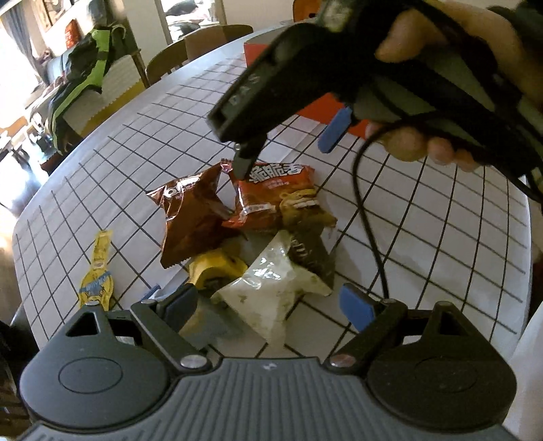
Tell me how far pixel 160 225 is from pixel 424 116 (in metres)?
0.261

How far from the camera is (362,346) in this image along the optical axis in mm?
65

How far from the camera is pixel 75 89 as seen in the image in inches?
43.07

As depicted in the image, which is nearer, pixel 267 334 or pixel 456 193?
pixel 267 334

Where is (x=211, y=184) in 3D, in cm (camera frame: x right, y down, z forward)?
(-5.5, -4.0, 23.9)

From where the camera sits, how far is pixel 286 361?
0.198ft

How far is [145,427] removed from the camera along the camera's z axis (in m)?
0.034

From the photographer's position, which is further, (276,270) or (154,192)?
(154,192)

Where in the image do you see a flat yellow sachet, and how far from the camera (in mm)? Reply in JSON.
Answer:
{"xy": [97, 278], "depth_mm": 220}

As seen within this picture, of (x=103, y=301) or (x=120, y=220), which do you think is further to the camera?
(x=120, y=220)

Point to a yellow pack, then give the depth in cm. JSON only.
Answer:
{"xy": [217, 268], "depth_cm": 19.2}

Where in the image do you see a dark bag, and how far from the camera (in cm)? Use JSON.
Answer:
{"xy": [309, 251], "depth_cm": 18.1}

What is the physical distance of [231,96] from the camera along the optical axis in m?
0.136

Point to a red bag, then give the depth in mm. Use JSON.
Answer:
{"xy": [272, 193], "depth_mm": 214}

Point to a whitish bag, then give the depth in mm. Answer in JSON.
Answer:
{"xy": [268, 292], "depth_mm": 166}

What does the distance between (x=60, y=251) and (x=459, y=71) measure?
43.5 cm

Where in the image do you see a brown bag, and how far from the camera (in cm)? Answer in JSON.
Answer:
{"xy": [193, 217], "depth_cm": 21.0}

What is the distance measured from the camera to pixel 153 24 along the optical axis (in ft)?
4.786

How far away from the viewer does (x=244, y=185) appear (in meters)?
0.214

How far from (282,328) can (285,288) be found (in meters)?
0.031

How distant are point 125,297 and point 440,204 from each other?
350mm

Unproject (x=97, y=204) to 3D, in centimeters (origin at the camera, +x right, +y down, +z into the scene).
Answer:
(-23.6, -2.9, 29.4)

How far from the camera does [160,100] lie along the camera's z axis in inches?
17.02
